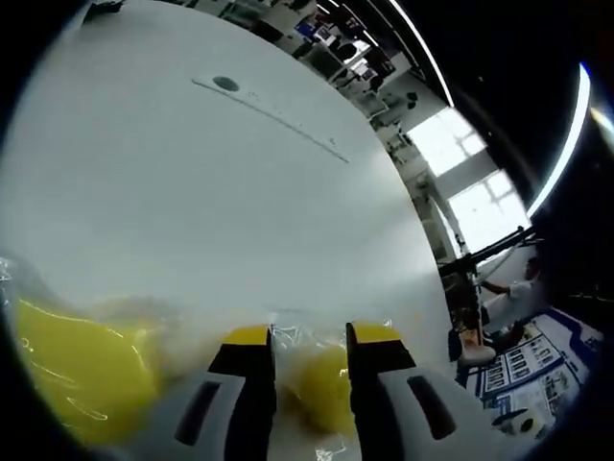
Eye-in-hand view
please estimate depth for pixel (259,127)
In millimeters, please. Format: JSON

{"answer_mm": 215}

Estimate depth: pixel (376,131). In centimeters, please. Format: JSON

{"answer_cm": 318.0}

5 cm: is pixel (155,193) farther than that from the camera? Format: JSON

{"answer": true}

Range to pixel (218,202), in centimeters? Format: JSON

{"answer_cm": 13.8}

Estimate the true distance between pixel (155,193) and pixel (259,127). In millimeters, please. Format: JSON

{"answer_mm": 155}

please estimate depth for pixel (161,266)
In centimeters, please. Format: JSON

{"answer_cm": 9.2}

